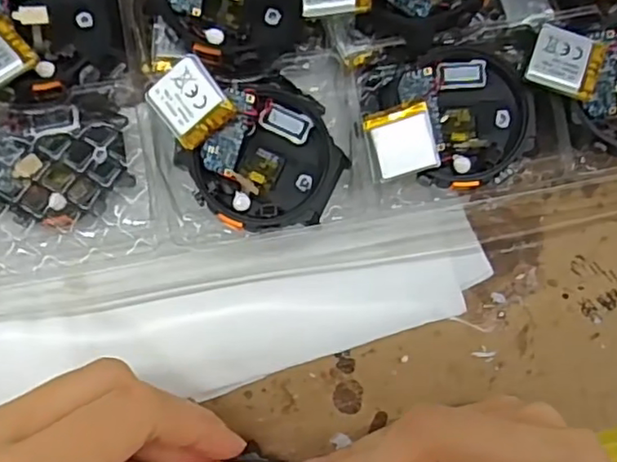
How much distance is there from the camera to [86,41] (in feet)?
0.771

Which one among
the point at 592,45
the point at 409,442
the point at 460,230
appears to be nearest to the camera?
the point at 409,442

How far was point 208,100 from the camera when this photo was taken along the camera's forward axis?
21.1cm

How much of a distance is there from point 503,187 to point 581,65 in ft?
0.152

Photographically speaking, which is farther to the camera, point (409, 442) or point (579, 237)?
point (579, 237)

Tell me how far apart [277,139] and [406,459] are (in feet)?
0.392

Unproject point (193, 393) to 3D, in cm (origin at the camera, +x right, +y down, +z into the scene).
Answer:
(-4.3, 6.2, 22.9)

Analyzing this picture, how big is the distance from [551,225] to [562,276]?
0.021 m

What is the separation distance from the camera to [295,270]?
0.789 ft

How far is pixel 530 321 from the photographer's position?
23.9 cm

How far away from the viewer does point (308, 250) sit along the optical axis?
0.790ft

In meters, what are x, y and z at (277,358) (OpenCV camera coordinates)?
(-0.012, 0.049, 0.232)

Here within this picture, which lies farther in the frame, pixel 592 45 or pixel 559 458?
pixel 592 45

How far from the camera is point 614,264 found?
0.245 metres

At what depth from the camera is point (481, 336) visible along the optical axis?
23.8cm

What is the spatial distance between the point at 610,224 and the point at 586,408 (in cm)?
7.6

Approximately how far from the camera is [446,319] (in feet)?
0.779

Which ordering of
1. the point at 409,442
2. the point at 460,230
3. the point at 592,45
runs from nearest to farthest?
the point at 409,442
the point at 592,45
the point at 460,230

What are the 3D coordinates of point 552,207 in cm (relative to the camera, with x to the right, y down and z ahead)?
(10.0, -0.9, 25.1)

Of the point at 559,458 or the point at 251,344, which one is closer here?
the point at 559,458

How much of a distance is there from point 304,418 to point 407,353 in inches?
1.87

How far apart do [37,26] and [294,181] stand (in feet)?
0.333

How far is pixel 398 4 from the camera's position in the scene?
226 mm
